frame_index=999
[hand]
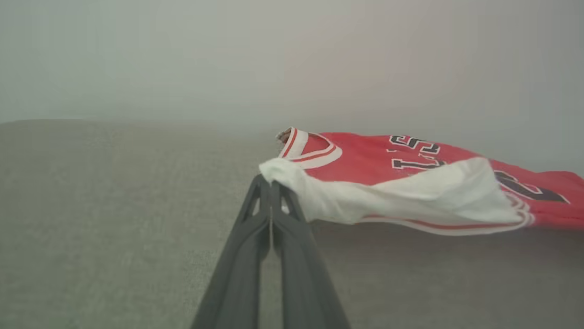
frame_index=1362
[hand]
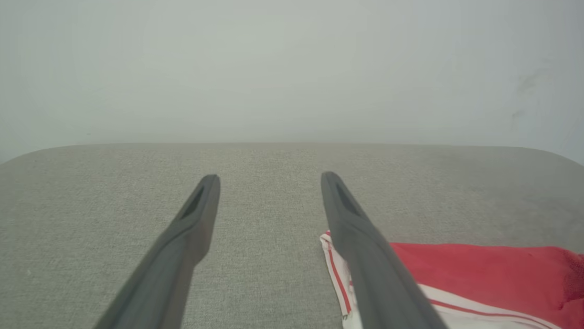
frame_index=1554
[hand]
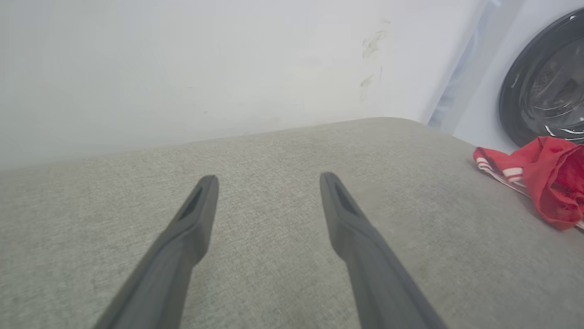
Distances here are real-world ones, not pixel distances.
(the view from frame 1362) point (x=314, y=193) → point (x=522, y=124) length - 76.7 cm
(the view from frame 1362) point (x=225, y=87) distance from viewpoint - 57.2 cm
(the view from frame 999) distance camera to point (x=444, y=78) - 43.1 cm
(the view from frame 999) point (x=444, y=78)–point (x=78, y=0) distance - 58.9 cm
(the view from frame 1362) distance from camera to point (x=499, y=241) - 28.9 cm
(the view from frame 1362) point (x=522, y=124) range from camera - 73.6 cm
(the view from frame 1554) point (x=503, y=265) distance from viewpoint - 19.3 cm
